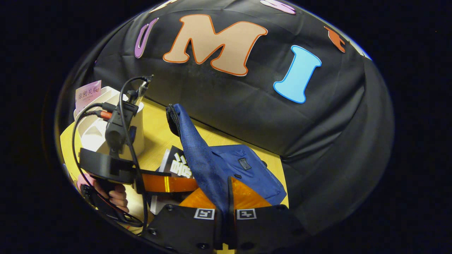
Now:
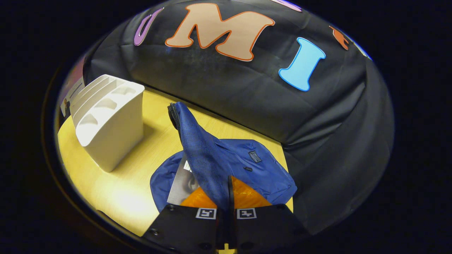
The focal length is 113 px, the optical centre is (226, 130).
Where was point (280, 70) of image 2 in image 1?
[275, 83]
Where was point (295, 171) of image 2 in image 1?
[295, 182]
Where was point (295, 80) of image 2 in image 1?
[290, 92]
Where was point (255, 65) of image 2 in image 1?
[250, 79]
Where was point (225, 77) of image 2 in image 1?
[221, 93]
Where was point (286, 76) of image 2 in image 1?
[281, 89]
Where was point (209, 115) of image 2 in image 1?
[208, 129]
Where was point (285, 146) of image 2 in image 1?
[284, 158]
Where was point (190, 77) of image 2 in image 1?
[189, 92]
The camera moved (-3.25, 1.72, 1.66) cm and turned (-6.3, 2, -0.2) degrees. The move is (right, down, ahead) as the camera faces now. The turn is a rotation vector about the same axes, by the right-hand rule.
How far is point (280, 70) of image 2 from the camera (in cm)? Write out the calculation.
Match in image 1: (275, 83)
Lens distortion: too large to triangulate
Depth: about 36.9 cm
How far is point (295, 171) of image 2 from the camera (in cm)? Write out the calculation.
Match in image 1: (295, 182)
Lens distortion: too large to triangulate
Depth: about 75.8 cm
